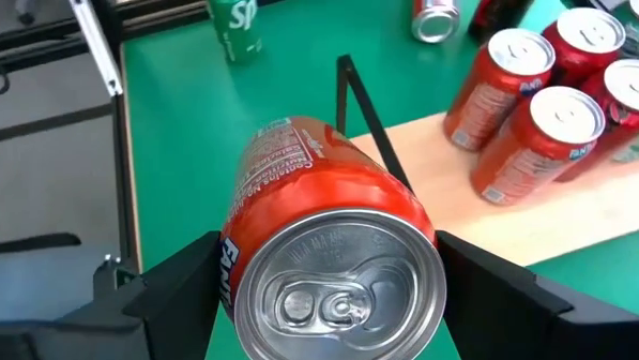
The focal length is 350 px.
the red can distance from lens (millimeters): 86
